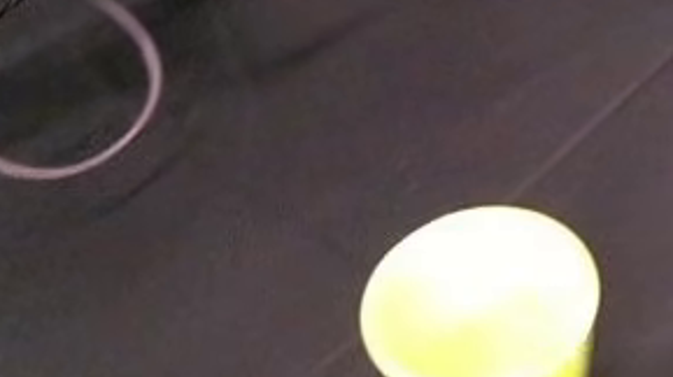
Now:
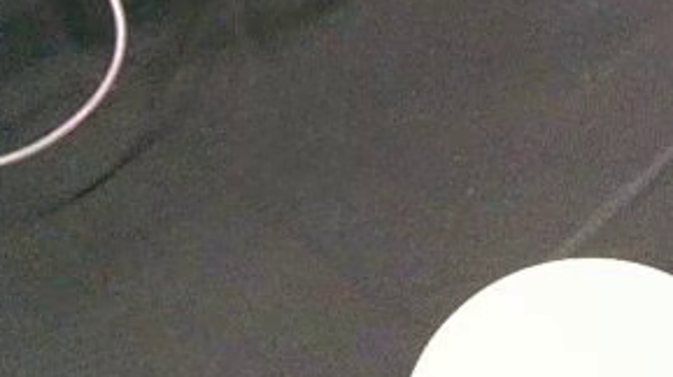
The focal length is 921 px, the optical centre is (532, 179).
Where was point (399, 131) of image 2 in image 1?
[361, 146]
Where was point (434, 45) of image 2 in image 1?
[387, 83]
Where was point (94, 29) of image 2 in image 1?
[130, 74]
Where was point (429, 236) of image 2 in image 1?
[384, 218]
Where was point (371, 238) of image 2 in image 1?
[342, 221]
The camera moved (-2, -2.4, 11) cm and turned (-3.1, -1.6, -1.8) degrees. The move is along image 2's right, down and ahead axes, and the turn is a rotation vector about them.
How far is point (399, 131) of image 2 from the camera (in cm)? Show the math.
Same point in image 1: (361, 146)
Lens distortion: small
With the camera's turn undone = (361, 146) rotated by (3.1, 1.6, 1.8) degrees = (389, 91)
Parallax in y = 91 − 131 = -40 px
Pixels from centre = 91 − 179 = -88 px
Depth = (focal length × move down − pixels from centre × move ahead) ÷ parallax = (921 × (-2.4) − (-88) × 11) ÷ (-40) = (-2210.4 − (-968)) ÷ (-40) = -1242.4 ÷ (-40) = 31.1 cm
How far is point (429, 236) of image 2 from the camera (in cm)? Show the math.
Same point in image 1: (384, 218)
Lens distortion: small
With the camera's turn undone = (384, 218) rotated by (3.1, 1.6, 1.8) degrees = (410, 164)
Parallax in y = 164 − 236 = -72 px
Pixels from centre = 164 − 179 = -15 px
Depth = (focal length × move down − pixels from centre × move ahead) ÷ parallax = (921 × (-2.4) − (-15) × 11) ÷ (-72) = (-2210.4 − (-165)) ÷ (-72) = -2045.4 ÷ (-72) = 28.4 cm
